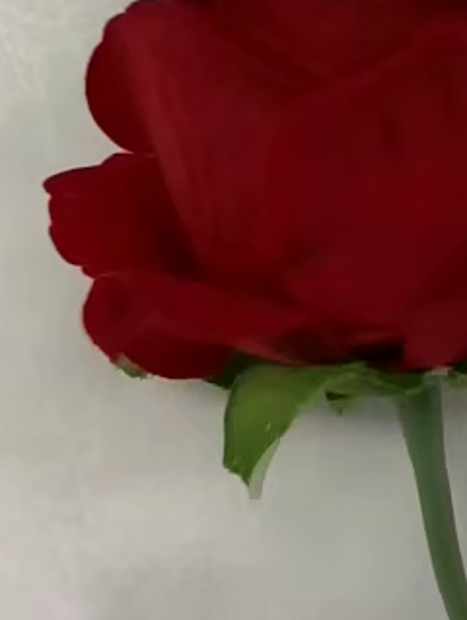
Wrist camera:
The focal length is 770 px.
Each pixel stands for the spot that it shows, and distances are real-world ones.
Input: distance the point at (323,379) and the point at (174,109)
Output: 4.3 cm
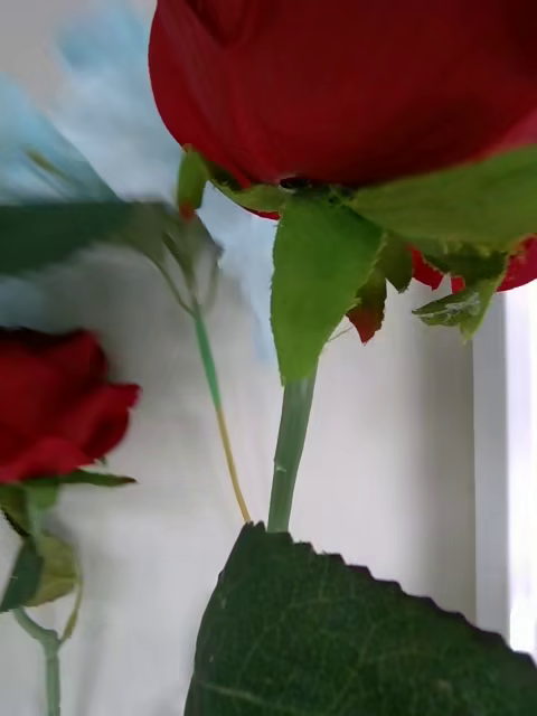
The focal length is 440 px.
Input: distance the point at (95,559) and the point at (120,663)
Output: 5.6 cm
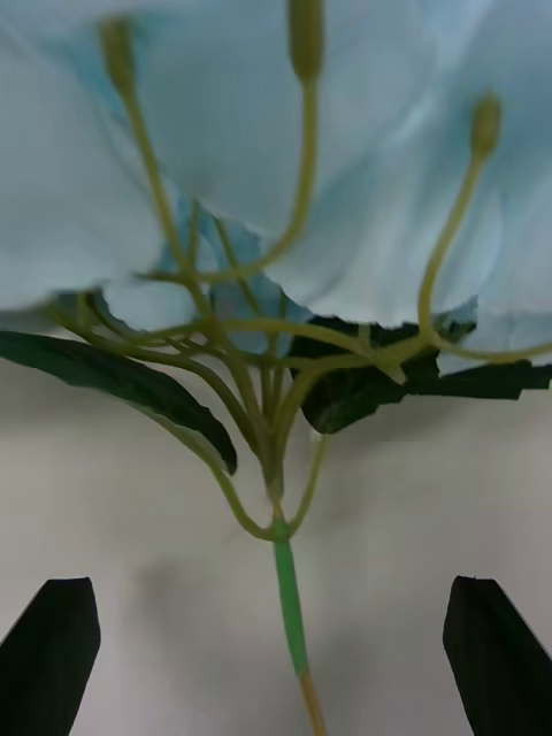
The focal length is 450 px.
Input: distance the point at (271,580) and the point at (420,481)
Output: 5.4 cm
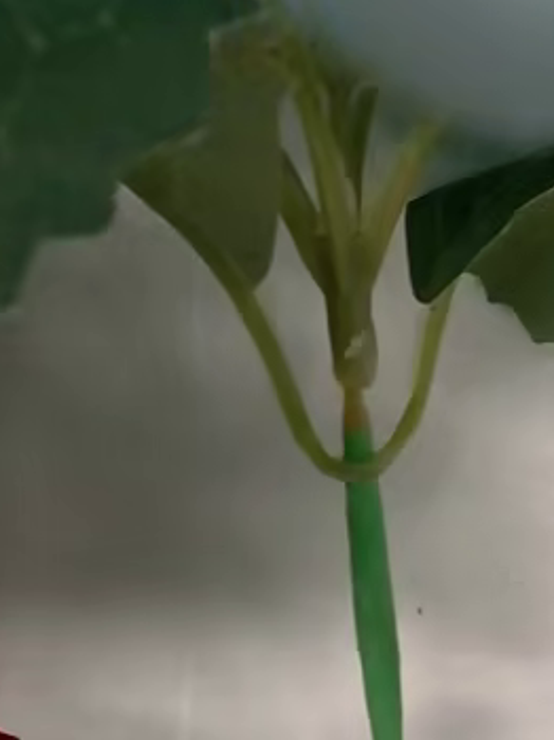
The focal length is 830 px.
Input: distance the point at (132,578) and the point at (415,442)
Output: 4.5 cm
